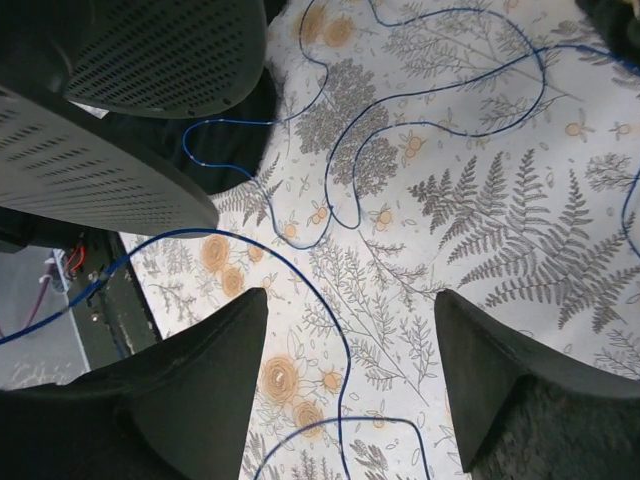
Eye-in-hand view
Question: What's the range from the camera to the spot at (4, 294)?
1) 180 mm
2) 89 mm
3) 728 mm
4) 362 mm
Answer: 3

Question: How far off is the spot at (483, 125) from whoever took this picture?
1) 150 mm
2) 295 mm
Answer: 2

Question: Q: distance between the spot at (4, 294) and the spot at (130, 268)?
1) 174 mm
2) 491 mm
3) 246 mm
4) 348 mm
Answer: 4

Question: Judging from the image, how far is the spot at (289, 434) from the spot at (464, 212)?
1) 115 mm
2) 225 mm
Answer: 2

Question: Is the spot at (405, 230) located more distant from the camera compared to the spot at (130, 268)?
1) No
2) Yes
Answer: 1

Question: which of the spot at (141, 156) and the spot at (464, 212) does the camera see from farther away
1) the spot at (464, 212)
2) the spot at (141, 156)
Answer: 1

